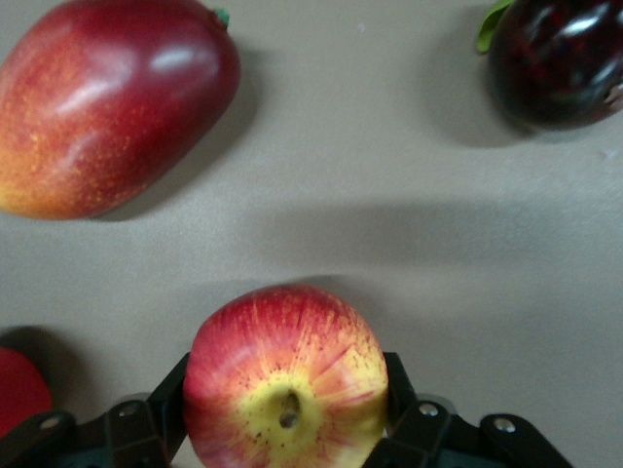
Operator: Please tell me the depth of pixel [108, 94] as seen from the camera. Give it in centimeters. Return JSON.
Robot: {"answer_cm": 12.7}
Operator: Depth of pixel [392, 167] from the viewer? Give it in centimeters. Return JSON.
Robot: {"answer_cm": 17.7}
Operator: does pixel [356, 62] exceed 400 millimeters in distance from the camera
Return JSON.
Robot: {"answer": false}
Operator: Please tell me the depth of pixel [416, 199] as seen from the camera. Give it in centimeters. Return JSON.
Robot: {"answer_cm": 17.7}
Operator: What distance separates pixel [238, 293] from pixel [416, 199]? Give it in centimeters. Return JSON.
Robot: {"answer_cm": 9.6}
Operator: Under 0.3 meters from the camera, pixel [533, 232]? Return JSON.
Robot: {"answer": true}
